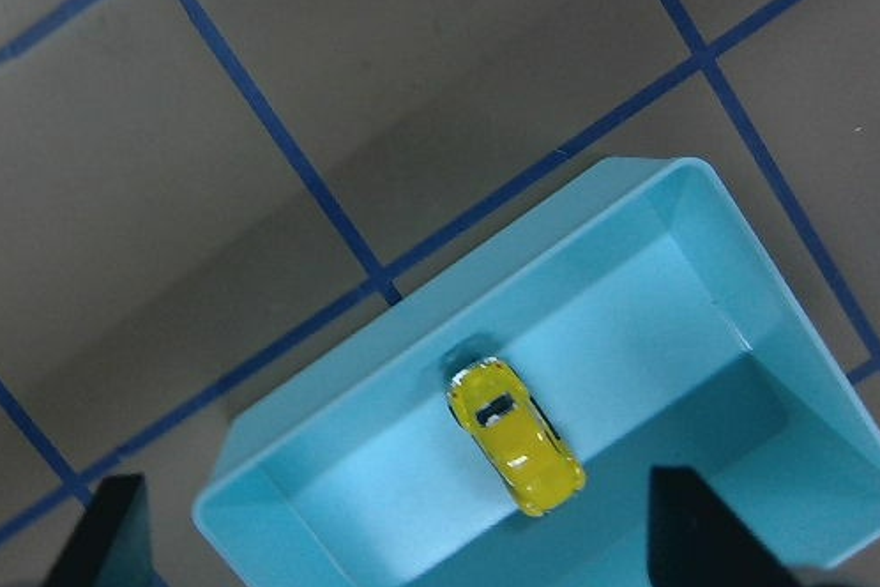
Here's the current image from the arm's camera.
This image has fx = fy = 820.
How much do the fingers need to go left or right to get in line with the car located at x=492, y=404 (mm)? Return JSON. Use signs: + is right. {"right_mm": 83}
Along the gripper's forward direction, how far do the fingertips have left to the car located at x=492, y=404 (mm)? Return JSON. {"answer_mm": 326}
